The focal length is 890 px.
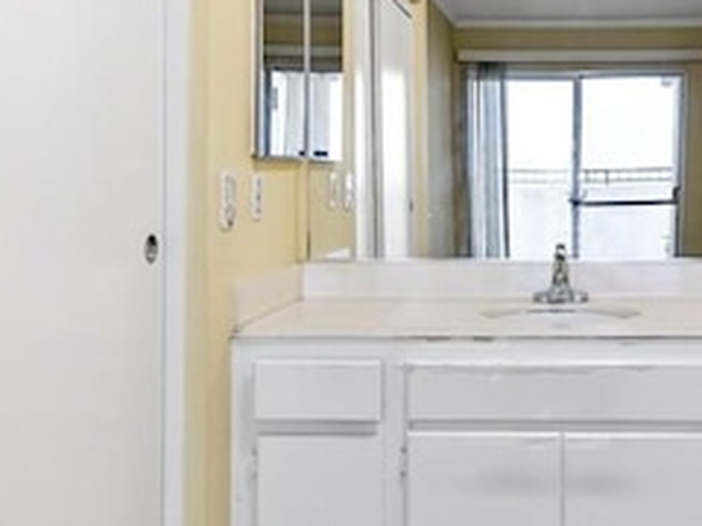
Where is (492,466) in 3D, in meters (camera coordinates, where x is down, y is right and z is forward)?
(0.44, 0.32, 2.00)

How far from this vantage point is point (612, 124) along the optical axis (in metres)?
2.41

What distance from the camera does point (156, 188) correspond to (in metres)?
1.95

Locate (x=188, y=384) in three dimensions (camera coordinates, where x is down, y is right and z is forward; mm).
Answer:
(241, -313, 2014)

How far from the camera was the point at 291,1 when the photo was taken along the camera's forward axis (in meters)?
2.31

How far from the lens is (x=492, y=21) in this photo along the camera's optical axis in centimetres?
250

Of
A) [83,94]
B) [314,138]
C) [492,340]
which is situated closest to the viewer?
[83,94]

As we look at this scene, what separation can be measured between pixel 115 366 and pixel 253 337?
1.18ft

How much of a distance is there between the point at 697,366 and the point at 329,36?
131 centimetres

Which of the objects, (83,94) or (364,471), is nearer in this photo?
(83,94)

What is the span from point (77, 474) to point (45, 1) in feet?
2.63

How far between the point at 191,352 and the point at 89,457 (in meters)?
0.31

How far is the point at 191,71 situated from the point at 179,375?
2.05ft

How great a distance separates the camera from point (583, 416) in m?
1.94

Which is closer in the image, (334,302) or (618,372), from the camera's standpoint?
(618,372)

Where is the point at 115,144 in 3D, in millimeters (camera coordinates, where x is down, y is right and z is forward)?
(-227, -416, 1788)

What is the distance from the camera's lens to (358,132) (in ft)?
8.47

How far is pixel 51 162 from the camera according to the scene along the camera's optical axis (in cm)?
159

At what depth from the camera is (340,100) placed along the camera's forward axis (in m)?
2.53

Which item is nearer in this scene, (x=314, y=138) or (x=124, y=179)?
(x=124, y=179)

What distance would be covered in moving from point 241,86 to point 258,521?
97cm

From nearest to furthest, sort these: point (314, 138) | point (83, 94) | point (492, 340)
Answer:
point (83, 94)
point (492, 340)
point (314, 138)

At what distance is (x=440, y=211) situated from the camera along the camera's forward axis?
8.38 feet
